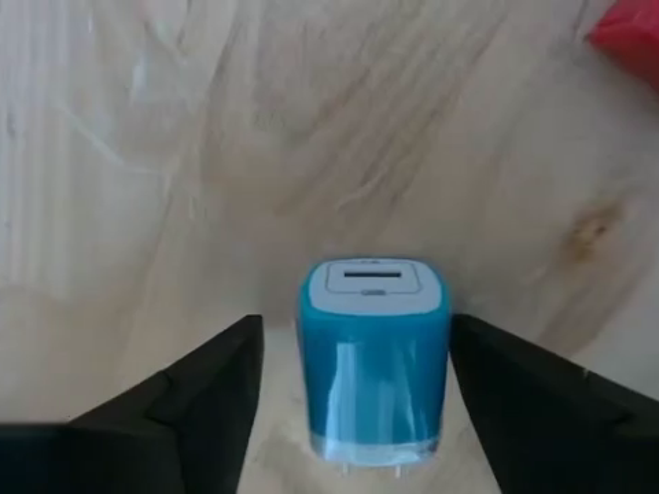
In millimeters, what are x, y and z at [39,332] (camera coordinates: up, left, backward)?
(-23, 77, -114)

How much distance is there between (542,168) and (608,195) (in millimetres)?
15

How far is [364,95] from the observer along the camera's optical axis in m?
0.086

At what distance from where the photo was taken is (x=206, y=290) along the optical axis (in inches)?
4.15

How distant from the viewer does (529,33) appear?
8.0 centimetres

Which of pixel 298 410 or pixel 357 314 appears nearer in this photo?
pixel 357 314

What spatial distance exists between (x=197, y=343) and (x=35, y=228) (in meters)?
0.047

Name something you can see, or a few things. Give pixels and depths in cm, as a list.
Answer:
- blue charger block (376,360): 8.2 cm

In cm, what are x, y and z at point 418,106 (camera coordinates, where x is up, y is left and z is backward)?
(2.7, -1.7, -8.6)

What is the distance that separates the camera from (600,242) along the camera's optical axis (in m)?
0.094

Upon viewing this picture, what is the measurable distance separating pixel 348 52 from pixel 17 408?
133 millimetres

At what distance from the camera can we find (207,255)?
10.2 centimetres

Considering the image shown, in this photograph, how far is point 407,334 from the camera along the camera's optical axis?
0.081 metres

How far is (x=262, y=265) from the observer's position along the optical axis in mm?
102

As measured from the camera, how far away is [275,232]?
0.098m

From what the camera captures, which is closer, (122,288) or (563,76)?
(563,76)
